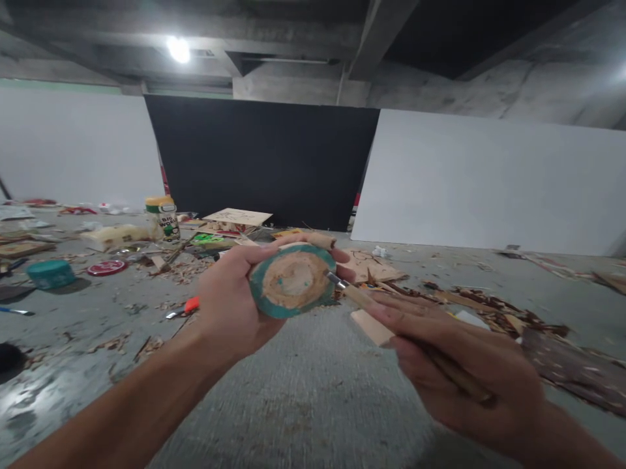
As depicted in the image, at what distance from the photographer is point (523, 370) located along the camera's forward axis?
0.111 m

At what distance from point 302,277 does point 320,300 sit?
0.030 meters

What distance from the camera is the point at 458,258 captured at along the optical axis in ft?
2.607

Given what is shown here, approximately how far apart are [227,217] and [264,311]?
70.0 centimetres

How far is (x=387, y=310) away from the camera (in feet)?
0.450

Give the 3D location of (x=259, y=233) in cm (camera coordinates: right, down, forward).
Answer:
(-22.0, -0.4, 83.2)

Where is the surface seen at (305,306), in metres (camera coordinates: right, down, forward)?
(-0.006, 0.073, 0.158)

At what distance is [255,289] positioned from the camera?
13.9 centimetres

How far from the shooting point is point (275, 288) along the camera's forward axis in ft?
0.484

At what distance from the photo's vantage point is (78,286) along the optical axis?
408 mm

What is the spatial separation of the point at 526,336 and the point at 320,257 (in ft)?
1.685

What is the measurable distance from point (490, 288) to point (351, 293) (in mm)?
639

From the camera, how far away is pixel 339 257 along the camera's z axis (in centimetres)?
17.0

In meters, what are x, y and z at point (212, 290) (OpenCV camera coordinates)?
(-0.059, 0.044, 0.117)

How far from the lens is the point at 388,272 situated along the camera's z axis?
1.920 ft

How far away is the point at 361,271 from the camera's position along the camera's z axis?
0.569 meters
